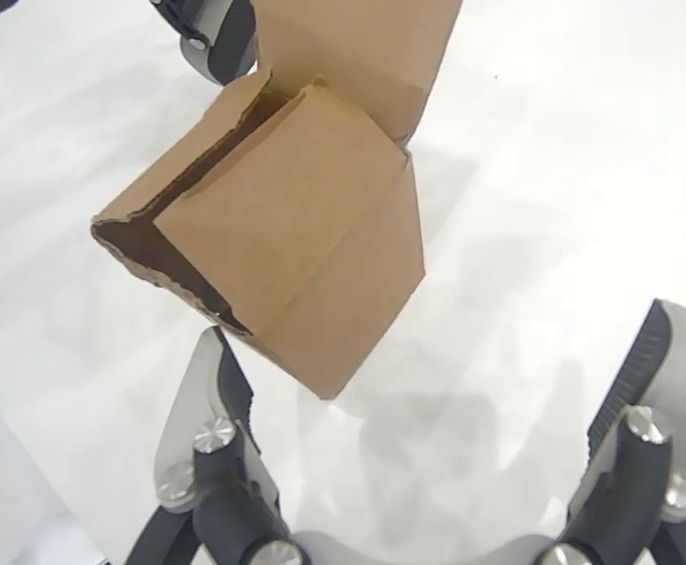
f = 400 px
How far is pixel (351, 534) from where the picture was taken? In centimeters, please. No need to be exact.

15 cm.

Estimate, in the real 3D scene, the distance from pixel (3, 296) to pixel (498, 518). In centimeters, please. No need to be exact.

30 cm.

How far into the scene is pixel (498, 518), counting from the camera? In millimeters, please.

141 mm.

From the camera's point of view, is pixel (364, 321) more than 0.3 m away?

No.

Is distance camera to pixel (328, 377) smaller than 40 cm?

Yes.

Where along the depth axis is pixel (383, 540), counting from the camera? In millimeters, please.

149 mm.

